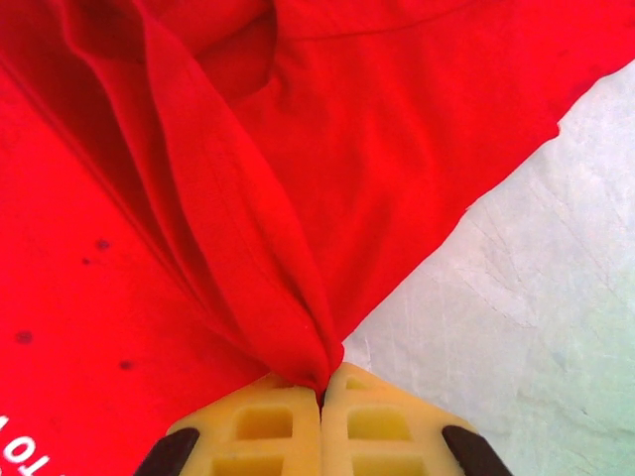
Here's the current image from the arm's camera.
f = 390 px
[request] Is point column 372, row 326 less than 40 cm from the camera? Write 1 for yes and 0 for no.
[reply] 1
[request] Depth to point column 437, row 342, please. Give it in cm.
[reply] 19.6 cm
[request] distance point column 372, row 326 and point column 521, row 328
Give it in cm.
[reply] 9.1 cm
